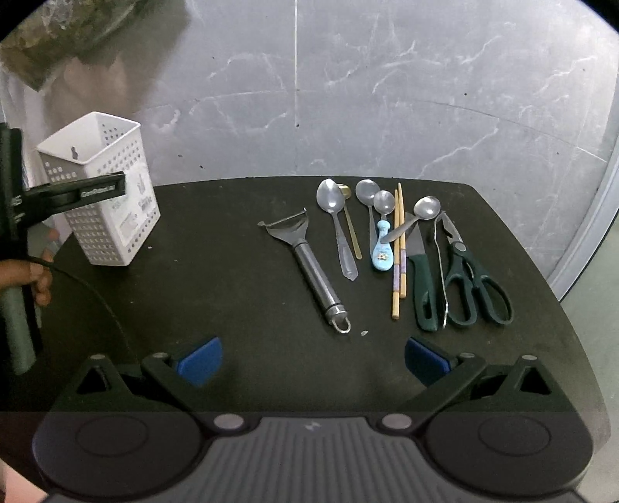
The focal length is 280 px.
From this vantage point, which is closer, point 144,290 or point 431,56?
point 144,290

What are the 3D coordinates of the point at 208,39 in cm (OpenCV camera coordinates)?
(-14.2, -31.7, 28.2)

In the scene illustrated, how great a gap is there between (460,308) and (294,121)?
0.34 m

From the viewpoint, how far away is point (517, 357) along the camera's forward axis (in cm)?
21.6

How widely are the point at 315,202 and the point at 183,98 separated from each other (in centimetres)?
25.9

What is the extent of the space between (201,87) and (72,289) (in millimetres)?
328

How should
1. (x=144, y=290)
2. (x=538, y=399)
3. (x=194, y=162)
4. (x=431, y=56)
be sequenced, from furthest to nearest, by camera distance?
(x=194, y=162) → (x=431, y=56) → (x=144, y=290) → (x=538, y=399)

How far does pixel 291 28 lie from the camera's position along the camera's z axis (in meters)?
0.28

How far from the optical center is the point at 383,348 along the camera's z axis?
0.23 metres

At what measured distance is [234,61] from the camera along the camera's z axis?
312mm

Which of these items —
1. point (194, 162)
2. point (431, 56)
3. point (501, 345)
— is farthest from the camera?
point (194, 162)

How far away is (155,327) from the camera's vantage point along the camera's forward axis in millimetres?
239

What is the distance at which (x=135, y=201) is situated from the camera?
29.0cm

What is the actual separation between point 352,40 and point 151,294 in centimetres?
40.7

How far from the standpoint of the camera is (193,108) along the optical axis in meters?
0.35

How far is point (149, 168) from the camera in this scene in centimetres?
41.3

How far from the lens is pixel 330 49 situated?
0.31 metres

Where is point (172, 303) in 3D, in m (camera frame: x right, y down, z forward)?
(-0.138, 0.034, 0.260)

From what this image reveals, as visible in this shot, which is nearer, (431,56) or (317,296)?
(317,296)

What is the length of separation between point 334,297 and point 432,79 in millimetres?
358

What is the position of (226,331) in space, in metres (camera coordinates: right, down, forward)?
(-0.075, 0.055, 0.241)

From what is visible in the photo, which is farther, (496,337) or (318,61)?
(318,61)

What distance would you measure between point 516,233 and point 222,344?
65.7 cm
